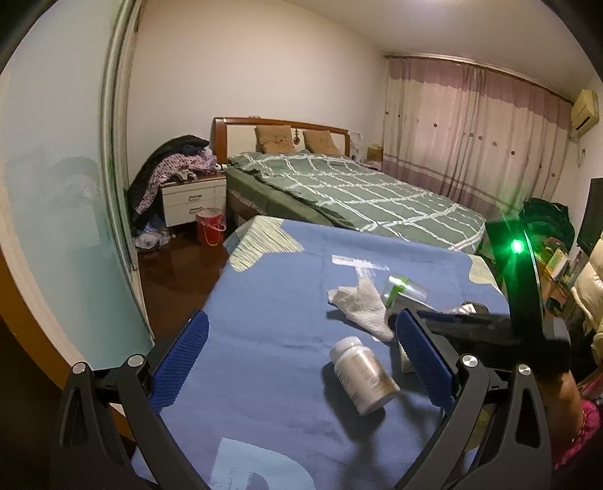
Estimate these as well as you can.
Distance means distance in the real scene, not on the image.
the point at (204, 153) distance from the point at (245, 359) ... 2.0 m
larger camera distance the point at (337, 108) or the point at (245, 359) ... the point at (337, 108)
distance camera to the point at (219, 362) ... 0.2 m
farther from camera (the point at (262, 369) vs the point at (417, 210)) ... the point at (417, 210)
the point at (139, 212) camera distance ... 1.6 m
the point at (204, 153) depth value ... 1.8 m
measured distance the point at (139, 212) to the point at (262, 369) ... 1.9 m
